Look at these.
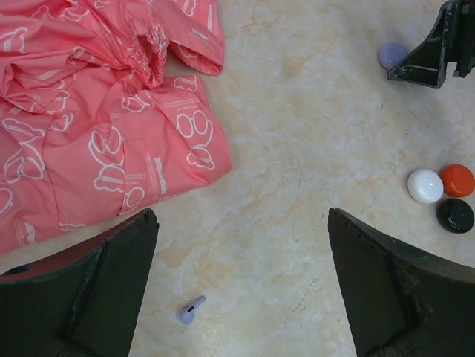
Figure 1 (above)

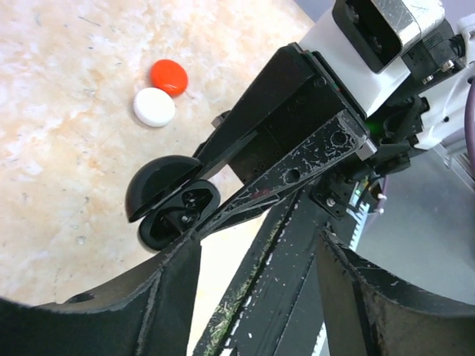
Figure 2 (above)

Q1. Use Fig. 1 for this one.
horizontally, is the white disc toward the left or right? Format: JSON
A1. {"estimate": "right"}

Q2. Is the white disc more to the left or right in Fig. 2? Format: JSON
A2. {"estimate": "left"}

